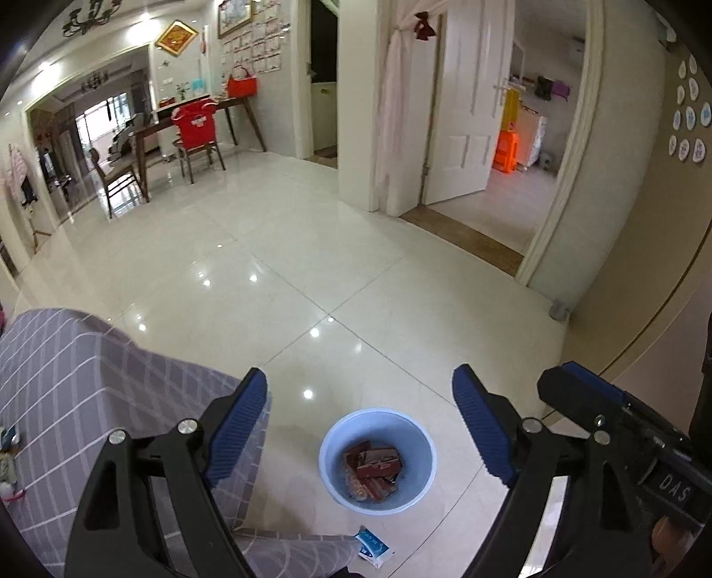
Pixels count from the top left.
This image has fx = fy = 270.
Euclidean the open white door at column 462, row 102–the red-covered chair at column 196, row 129	221 centimetres
viewer distance to the red-covered chair at column 196, row 129	180 centimetres
depth to the open white door at column 462, row 102	126 centimetres
farther object (the surface at column 217, row 299 | the surface at column 336, row 254)	the surface at column 336, row 254
farther item, the surface at column 300, row 413 vs the surface at column 490, row 253	the surface at column 490, row 253
